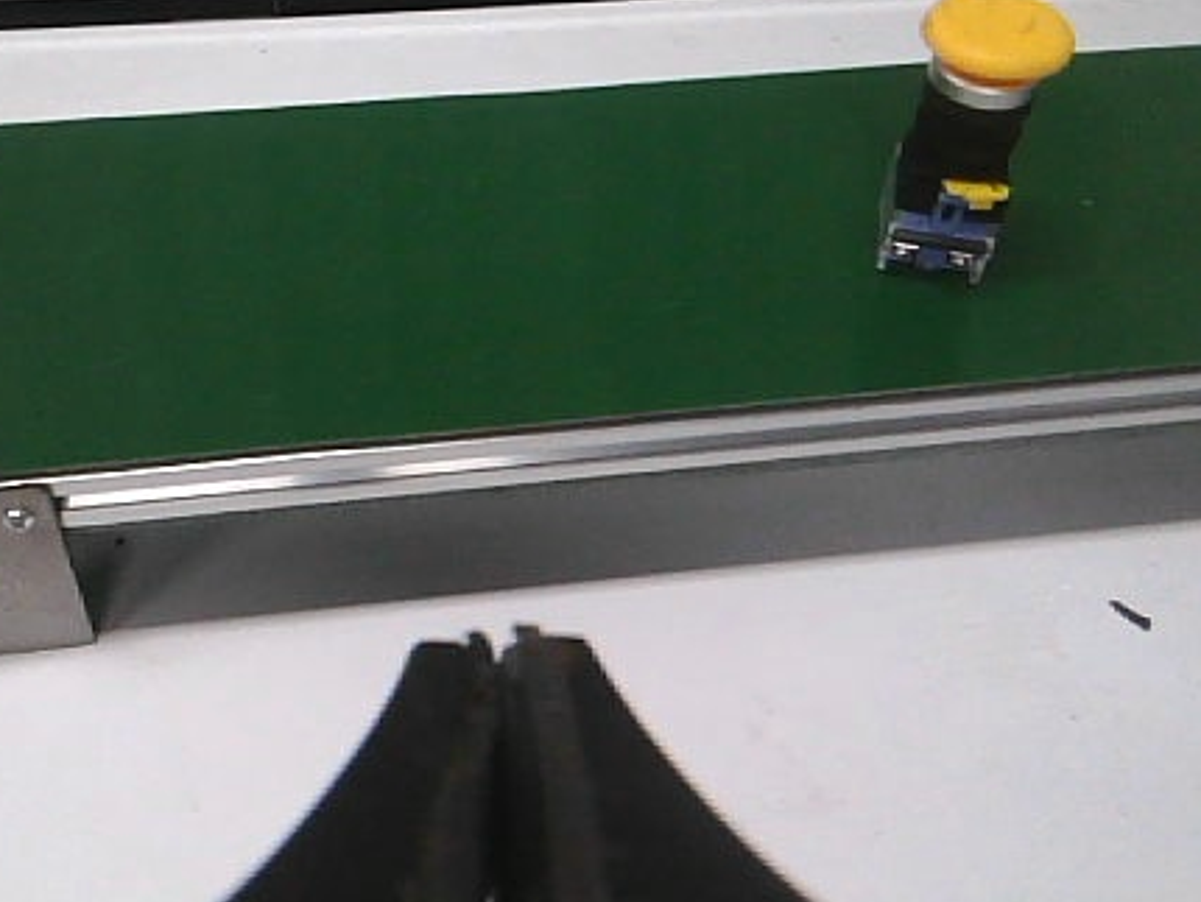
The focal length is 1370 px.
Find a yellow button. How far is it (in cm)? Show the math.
Pixel: (1001, 37)
Opposite edges: (925, 36), (1073, 36)
Apparent span = 1073 − 925 = 148 px
Actual span ≈ 3.7 cm
Depth = focal length × actual span / apparent span = 1370 × 3.7 / 148 = 34.2 cm
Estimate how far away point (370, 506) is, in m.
0.420
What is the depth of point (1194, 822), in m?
0.357
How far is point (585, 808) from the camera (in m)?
0.087
